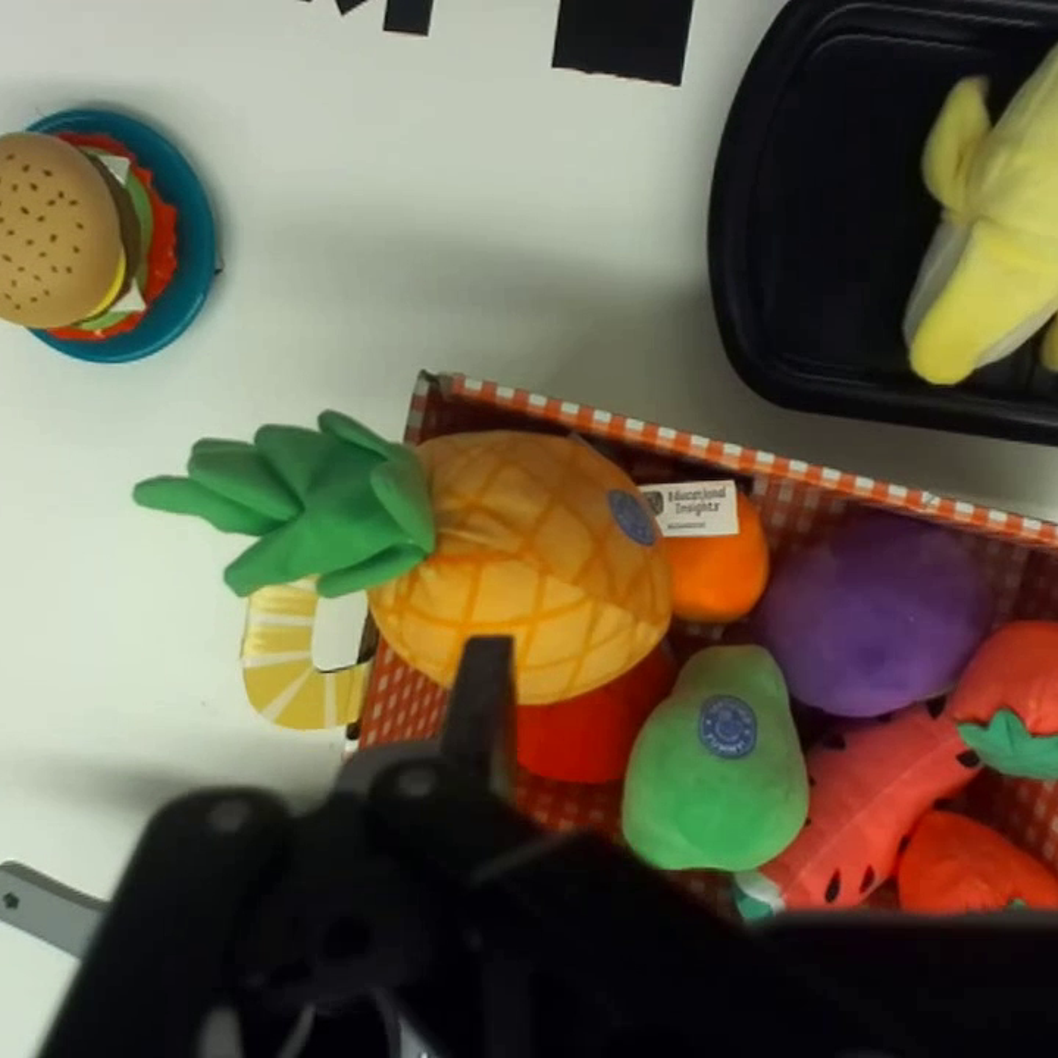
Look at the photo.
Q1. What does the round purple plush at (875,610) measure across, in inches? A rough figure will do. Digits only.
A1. 3

